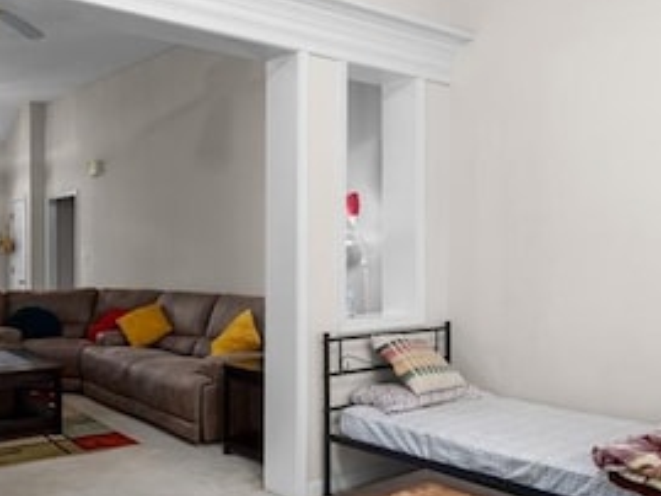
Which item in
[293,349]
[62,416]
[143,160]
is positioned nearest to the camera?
[293,349]

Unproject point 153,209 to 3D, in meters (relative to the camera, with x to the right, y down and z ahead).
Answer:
(-1.81, -0.38, 7.20)

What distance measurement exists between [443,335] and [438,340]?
0.05 m

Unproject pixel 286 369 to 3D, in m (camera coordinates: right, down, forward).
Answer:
(-0.24, 0.63, 3.71)

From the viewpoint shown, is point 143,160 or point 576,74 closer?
point 576,74

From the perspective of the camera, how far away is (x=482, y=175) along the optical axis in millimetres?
4239

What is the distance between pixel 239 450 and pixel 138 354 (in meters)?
1.65

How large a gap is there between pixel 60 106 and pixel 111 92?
1.61 metres

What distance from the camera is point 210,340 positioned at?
5774mm

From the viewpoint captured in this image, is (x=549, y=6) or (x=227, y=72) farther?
(x=227, y=72)

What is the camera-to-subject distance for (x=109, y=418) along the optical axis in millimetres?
5334

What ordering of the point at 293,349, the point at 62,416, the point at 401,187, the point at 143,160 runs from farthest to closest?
the point at 143,160 → the point at 62,416 → the point at 401,187 → the point at 293,349

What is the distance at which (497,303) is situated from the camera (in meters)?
4.16

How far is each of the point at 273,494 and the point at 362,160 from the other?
253 centimetres

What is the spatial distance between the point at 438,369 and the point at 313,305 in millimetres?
743

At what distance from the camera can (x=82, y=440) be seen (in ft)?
15.2

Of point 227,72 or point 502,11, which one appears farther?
point 227,72

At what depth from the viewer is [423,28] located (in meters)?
4.14

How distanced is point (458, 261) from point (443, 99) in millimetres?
954

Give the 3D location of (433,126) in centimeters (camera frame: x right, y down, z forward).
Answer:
(58, -70, 435)

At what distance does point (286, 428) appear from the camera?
3.72 m

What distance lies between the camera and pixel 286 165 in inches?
147

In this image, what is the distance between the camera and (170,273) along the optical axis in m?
6.89
